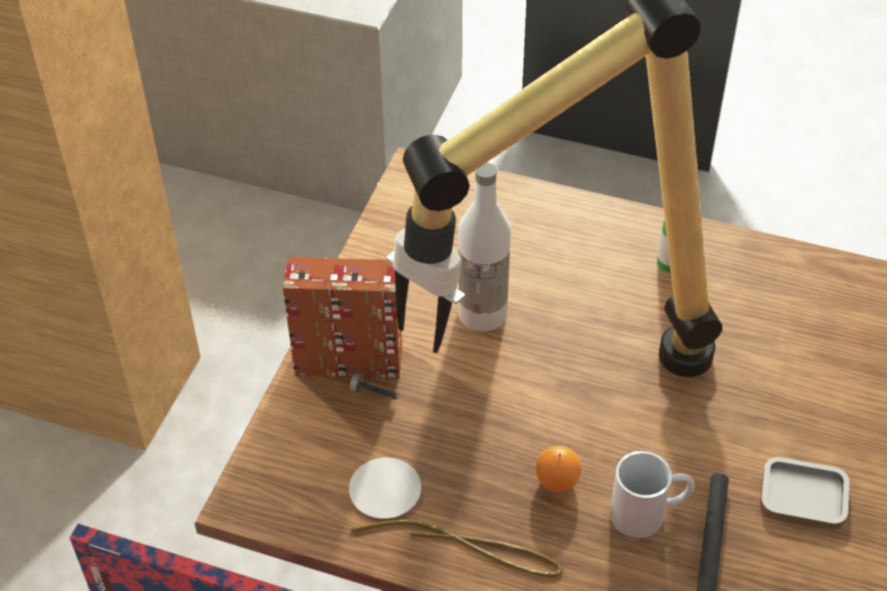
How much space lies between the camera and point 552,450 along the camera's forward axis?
1.923m

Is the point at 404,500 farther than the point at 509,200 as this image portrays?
No

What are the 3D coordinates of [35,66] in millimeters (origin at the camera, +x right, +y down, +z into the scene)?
(-633, -356, 2177)

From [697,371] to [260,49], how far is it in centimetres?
147.8

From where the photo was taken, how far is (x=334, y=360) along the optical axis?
2.050 meters

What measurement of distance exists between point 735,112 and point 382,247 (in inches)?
66.41

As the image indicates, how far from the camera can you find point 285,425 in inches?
79.56

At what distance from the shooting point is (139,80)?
8.241 feet

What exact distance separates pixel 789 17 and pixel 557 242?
1.958 metres

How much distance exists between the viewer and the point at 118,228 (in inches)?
101.46

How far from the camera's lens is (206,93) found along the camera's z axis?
3.291 meters

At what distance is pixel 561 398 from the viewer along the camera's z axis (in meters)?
2.050

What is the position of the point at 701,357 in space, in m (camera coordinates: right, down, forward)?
(0.378, 0.091, 2.054)

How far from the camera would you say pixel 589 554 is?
187.7 cm

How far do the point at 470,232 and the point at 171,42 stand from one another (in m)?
1.465

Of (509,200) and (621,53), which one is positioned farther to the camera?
(509,200)
